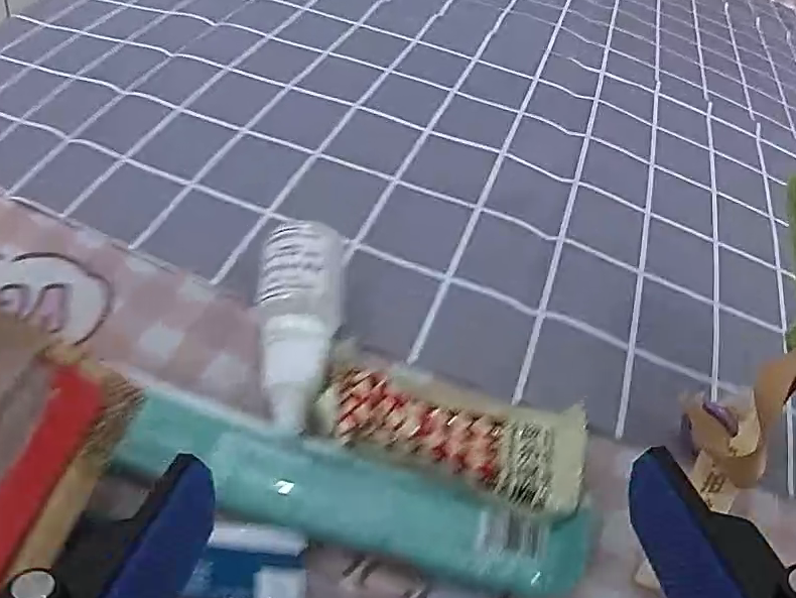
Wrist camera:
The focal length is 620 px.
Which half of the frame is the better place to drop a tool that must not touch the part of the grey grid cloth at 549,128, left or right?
left
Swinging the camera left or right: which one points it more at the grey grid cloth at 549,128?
right
